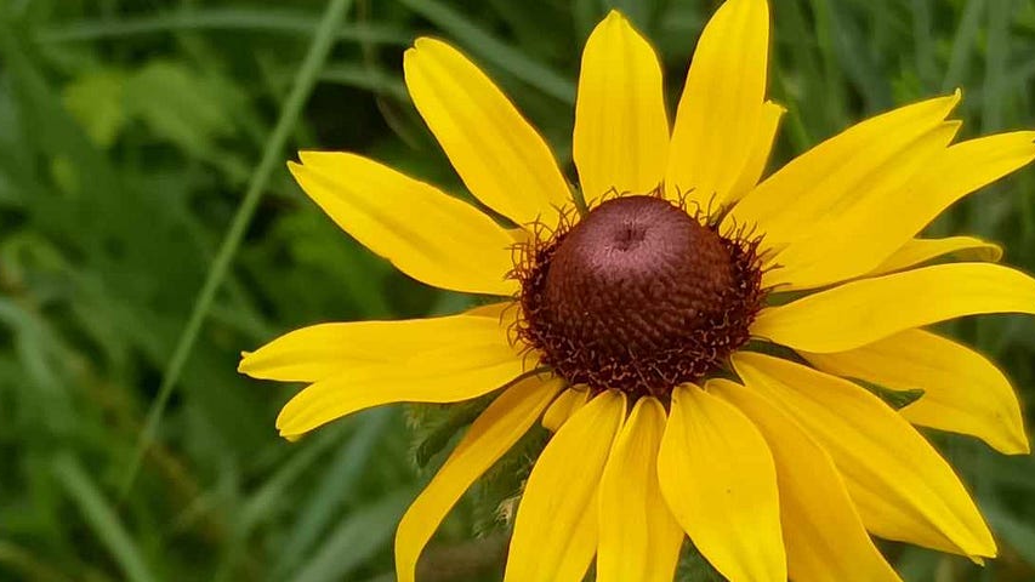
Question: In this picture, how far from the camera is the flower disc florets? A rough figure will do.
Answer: 0.18 m

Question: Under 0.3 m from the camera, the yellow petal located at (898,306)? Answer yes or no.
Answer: yes

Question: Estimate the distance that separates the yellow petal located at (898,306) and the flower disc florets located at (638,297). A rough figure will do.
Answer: 0.02 m

